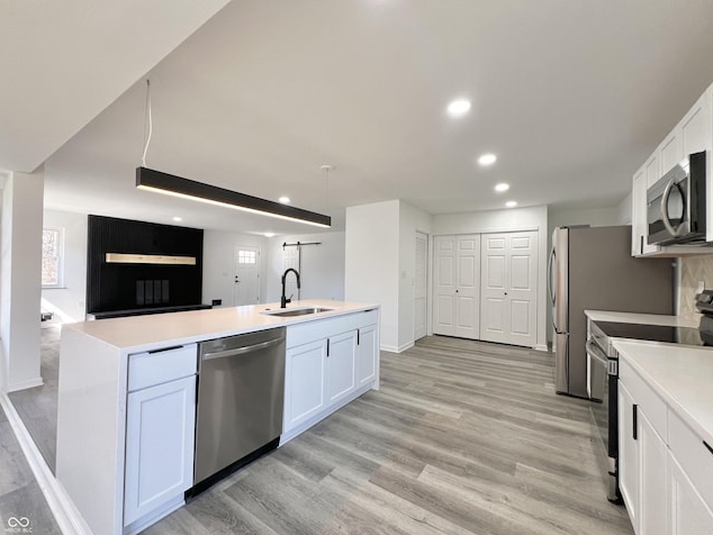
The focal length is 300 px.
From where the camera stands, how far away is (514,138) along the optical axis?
2550mm

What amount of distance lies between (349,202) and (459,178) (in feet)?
6.49

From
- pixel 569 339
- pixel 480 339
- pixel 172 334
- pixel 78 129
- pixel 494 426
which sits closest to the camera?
pixel 172 334

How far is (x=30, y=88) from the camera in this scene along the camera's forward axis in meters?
1.58

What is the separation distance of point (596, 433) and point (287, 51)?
3269 mm

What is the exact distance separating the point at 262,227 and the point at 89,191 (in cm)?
388

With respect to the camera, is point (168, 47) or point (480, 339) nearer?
point (168, 47)

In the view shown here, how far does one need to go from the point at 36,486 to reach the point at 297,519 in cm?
163

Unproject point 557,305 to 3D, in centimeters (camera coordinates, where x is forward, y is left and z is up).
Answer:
(324, -219, -41)

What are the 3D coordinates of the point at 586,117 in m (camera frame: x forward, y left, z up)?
(2.20, -1.70, 1.10)

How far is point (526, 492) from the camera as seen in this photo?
1.75 meters

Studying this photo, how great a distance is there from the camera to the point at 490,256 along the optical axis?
18.1 ft

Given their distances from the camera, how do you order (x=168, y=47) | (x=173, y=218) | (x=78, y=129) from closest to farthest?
(x=168, y=47)
(x=78, y=129)
(x=173, y=218)

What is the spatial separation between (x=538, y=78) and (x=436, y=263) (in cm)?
444

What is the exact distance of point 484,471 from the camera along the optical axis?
1934 mm

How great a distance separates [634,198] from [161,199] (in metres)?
6.22

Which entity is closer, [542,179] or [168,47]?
[168,47]

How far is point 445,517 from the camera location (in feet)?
5.12

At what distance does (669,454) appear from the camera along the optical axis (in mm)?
1018

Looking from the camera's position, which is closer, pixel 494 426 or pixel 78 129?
pixel 78 129

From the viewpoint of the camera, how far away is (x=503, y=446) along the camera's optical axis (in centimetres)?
222

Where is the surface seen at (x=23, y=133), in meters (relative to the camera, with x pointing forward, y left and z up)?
(2.14, 2.38, 0.96)

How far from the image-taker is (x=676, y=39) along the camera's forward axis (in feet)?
4.79
